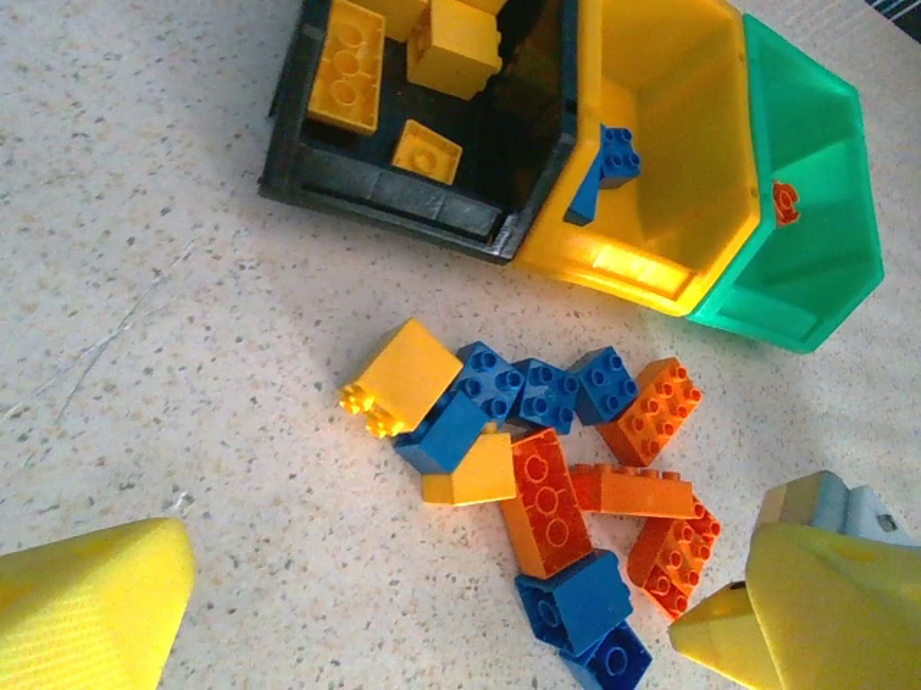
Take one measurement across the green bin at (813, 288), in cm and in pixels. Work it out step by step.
Real size ≈ 18.4 cm
Opposite edges: (776, 345), (827, 71)
Size in the image = √((827 − 776)² + (345 − 71)²) = 279 px
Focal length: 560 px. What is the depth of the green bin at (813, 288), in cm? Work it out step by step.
Distance from the camera = focal length × real size ÷ size in the image = 560 × 18.4 ÷ 279 = 36.9 cm
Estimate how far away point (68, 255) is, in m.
0.213
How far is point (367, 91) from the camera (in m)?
0.262
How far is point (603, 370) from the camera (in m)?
0.303
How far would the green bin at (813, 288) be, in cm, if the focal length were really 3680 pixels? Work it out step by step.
Distance from the camera = focal length × real size ÷ size in the image = 3680 × 18.4 ÷ 279 = 242.7 cm
